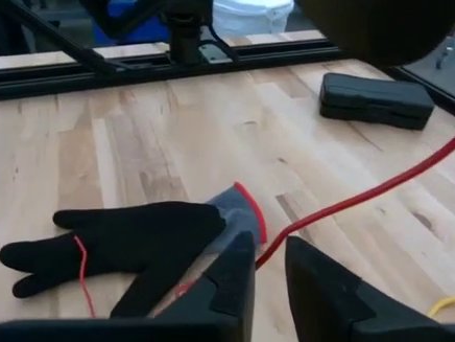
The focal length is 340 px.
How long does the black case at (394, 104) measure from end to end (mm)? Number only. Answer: 159
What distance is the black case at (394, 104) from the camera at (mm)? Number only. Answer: 483
